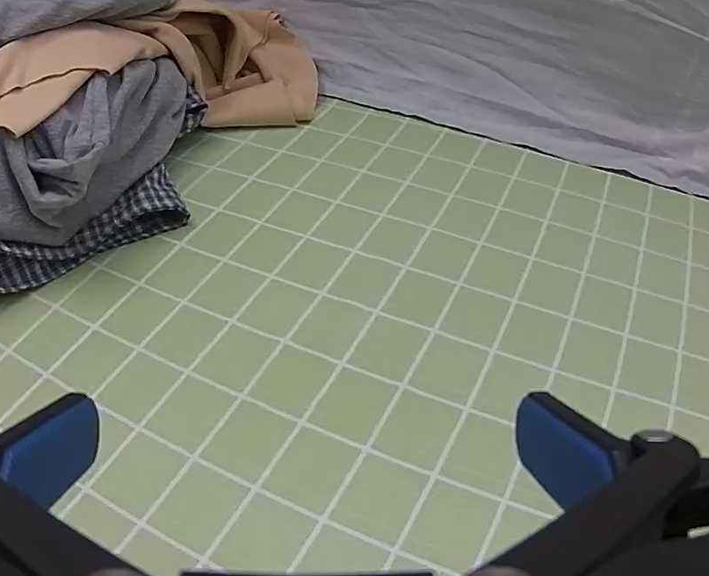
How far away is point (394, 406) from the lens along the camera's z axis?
14.06 inches

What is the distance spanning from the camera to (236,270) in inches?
17.38

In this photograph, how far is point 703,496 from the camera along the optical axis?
80mm

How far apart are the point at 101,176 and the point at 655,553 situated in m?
0.46

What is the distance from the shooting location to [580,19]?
51.4cm

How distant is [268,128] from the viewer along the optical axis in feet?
1.92

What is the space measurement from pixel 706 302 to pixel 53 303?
17.79 inches

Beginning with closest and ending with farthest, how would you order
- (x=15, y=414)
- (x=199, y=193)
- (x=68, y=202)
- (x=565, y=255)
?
1. (x=15, y=414)
2. (x=68, y=202)
3. (x=565, y=255)
4. (x=199, y=193)

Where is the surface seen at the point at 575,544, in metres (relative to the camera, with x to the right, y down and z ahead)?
(0.024, 0.028, 0.065)

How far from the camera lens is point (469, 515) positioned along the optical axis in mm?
306

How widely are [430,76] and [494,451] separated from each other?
395 millimetres

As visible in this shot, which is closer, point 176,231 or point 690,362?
point 690,362

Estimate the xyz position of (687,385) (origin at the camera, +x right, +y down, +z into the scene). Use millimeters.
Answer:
(203, 62, 361)

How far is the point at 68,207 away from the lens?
389 millimetres

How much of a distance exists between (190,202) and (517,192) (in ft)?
0.85

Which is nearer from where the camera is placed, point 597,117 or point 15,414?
point 15,414

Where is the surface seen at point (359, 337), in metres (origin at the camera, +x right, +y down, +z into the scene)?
(0.003, 0.030, 0.395)

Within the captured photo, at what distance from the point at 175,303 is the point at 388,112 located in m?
0.30

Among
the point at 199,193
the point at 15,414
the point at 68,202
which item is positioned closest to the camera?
the point at 15,414

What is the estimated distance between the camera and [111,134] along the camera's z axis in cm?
42.4

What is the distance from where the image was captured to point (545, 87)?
56.3 centimetres

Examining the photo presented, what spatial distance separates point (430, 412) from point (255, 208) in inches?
8.80

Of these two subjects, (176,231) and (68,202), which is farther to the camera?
(176,231)
